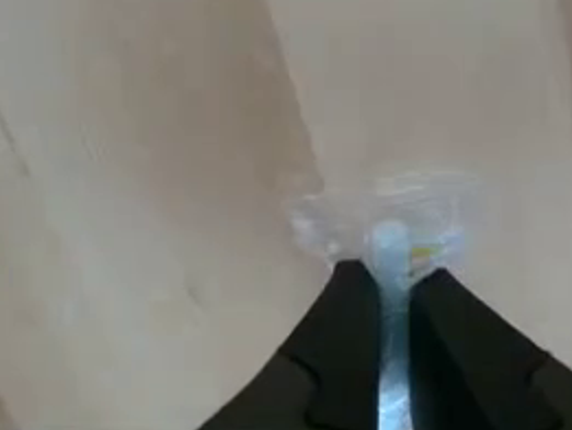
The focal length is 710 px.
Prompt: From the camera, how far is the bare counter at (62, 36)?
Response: about 4.2 in

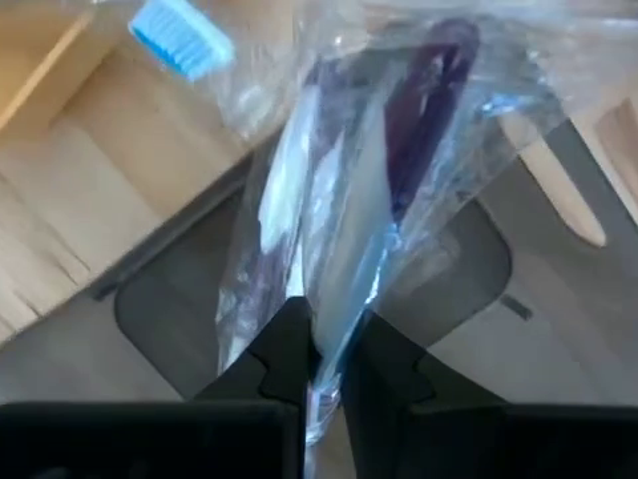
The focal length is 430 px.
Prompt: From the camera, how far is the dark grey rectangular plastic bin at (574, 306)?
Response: about 8.7 in

